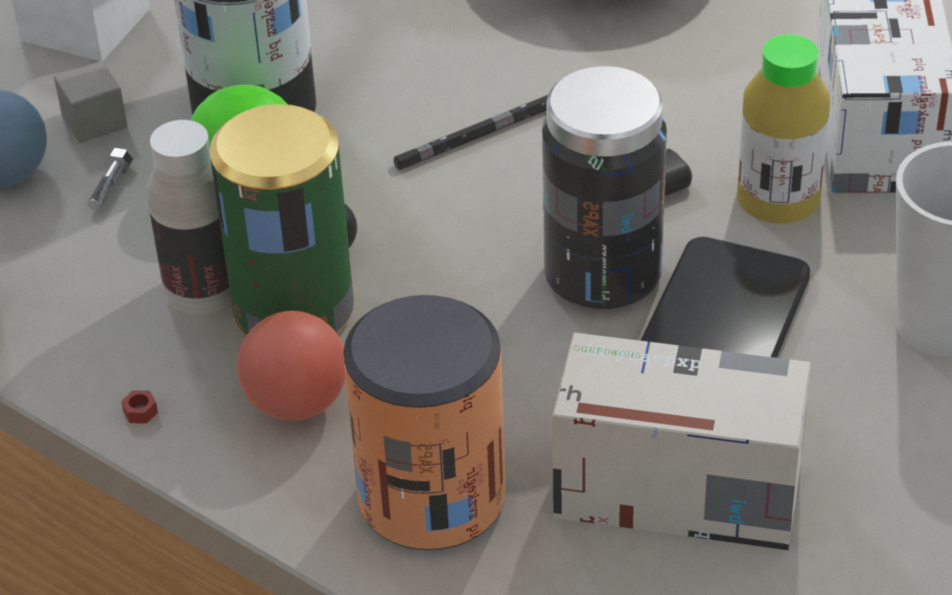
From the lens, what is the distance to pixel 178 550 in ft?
6.357

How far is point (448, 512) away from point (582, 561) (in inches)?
2.83

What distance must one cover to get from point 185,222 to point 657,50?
35.8 centimetres

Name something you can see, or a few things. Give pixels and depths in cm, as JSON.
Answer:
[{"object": "box", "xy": [679, 439], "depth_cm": 104.1}, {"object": "bottle", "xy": [784, 133], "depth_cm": 120.9}]

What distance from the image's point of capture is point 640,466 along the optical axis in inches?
41.73

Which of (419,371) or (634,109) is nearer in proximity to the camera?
(419,371)

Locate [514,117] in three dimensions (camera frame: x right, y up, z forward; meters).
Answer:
(0.023, 0.107, 1.320)

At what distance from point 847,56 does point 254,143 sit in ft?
1.140

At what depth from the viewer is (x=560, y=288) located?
47.38 inches

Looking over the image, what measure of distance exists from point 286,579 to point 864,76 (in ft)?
1.410

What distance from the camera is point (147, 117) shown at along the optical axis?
4.401 feet

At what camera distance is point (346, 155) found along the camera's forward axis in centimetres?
130.9

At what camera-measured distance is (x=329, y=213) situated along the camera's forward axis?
1139mm

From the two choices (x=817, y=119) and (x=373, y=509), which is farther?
(x=817, y=119)

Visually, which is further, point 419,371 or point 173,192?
point 173,192

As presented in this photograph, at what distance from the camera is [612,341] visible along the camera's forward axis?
3.553 ft

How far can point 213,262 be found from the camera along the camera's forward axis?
1.188 m

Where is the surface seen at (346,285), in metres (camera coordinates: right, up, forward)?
(-0.070, 0.006, 1.185)
